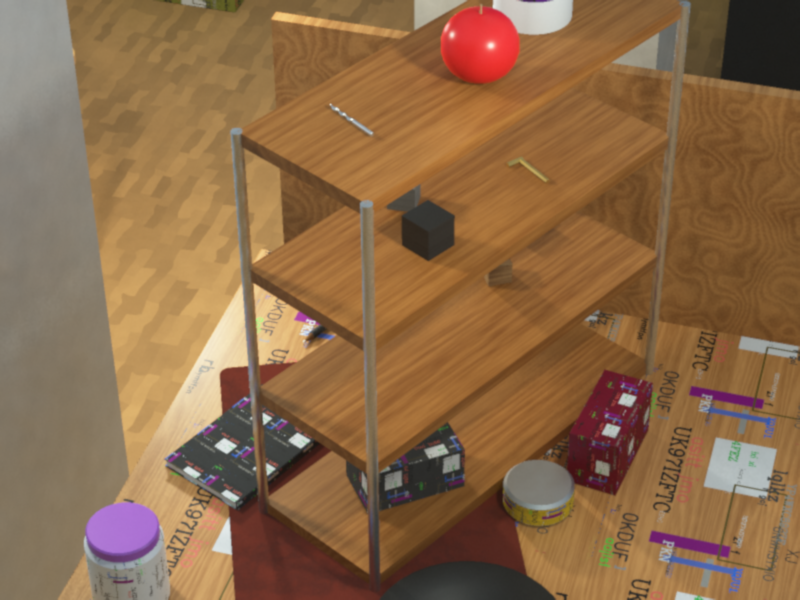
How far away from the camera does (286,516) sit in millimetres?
2288

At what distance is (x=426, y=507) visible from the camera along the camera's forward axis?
7.540ft

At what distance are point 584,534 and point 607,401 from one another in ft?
0.555

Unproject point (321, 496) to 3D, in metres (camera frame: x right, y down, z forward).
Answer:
(-0.094, 0.236, 2.314)

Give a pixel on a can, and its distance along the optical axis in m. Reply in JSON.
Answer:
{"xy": [538, 492], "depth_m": 2.291}

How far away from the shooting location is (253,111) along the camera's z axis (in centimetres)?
413.0

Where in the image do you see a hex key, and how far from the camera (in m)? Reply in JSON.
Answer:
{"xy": [528, 167], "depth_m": 2.219}

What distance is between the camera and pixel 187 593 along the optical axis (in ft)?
7.279

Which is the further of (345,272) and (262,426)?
(262,426)

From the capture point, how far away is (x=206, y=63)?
14.040 ft

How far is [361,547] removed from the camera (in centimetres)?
224.8

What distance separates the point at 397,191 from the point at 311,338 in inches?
26.89

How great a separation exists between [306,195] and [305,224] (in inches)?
2.10

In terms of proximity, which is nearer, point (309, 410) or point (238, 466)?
point (309, 410)

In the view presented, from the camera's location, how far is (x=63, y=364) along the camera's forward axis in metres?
2.777

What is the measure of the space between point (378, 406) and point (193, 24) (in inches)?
94.45

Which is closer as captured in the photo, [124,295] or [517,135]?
[517,135]

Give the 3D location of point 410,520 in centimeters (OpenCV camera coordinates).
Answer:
(1.2, 26.1, 228.2)

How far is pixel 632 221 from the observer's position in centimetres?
264.8
